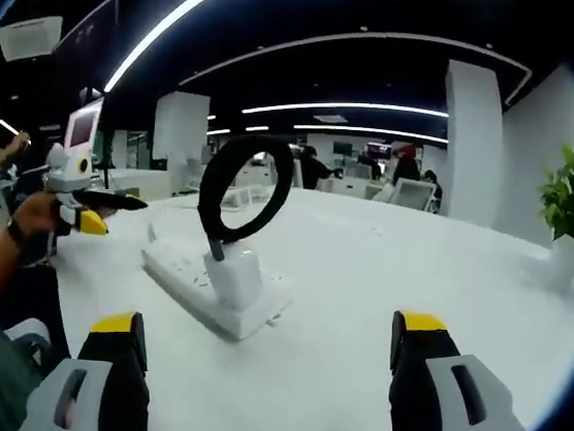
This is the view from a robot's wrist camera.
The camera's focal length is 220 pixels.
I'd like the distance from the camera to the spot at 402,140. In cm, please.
In this image, the depth of the spot at 402,140 is roughly 491.6 centimetres.
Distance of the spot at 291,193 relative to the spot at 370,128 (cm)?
The Euclidean distance from the spot at 370,128 to the spot at 291,193 measures 499.9 centimetres.
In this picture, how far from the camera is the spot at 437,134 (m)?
From the lens, the spot at 437,134 is about 4.462 metres away.
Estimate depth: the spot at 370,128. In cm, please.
From where the picture was taken, the spot at 370,128 is about 501.3 centimetres away.
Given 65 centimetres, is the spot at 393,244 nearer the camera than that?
yes
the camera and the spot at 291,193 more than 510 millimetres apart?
yes
